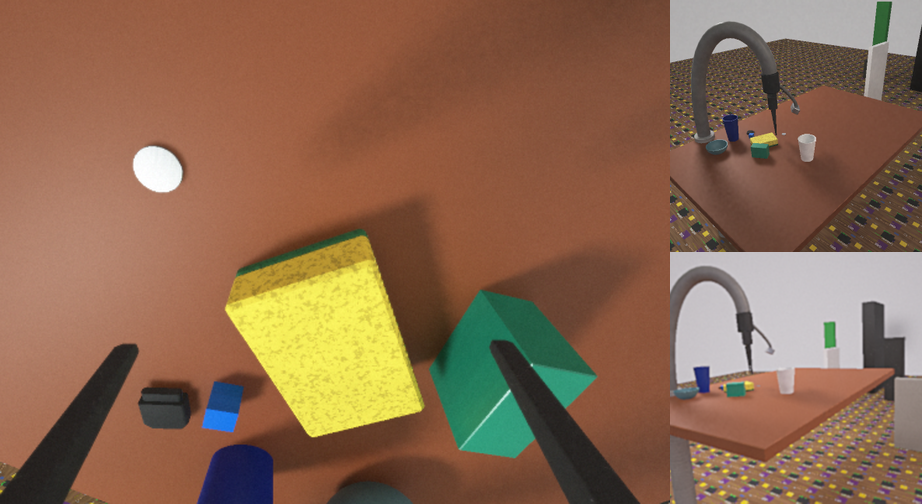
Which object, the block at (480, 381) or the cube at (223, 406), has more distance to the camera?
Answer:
cube
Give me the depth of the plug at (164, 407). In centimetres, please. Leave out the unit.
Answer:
20.8
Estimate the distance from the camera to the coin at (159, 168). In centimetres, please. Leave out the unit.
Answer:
13.9
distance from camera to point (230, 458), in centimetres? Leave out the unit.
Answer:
24.0
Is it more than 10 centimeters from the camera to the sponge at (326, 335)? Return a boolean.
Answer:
true
